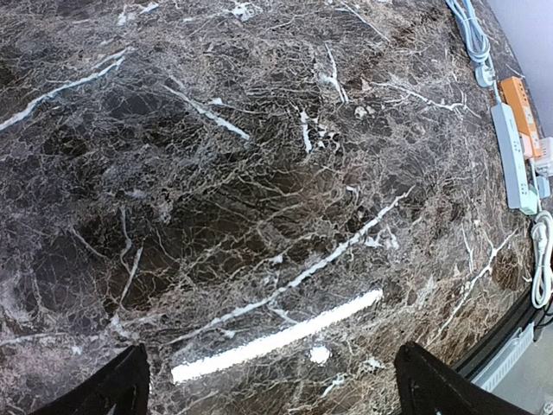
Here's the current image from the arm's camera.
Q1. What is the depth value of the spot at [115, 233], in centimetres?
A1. 19.9 centimeters.

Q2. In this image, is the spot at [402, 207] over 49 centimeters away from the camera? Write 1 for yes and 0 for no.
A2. 0

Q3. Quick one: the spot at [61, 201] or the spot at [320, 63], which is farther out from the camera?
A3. The spot at [320, 63].

